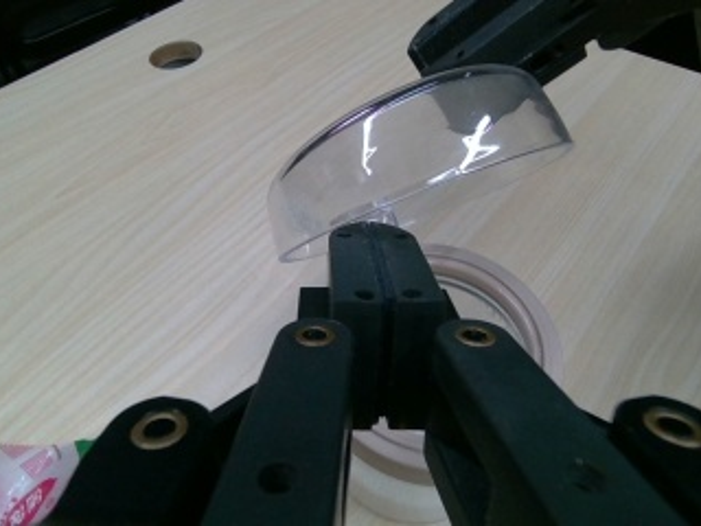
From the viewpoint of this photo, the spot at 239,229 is 30.5 cm away.
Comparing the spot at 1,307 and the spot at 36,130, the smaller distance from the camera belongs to the spot at 1,307.
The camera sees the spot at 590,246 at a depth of 29.3 cm.
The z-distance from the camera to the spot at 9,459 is 20.0 cm.
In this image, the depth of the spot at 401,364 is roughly 8.2 cm.
